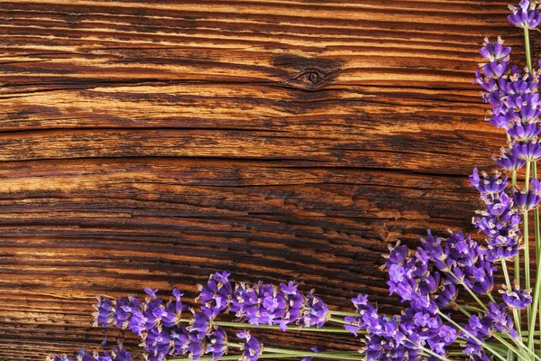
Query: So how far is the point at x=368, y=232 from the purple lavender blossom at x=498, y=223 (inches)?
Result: 3.2
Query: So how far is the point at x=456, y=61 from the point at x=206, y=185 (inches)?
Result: 5.7
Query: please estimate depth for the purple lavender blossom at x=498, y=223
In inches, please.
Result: 16.2
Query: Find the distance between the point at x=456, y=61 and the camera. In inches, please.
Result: 18.2
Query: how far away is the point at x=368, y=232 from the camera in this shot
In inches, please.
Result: 18.6
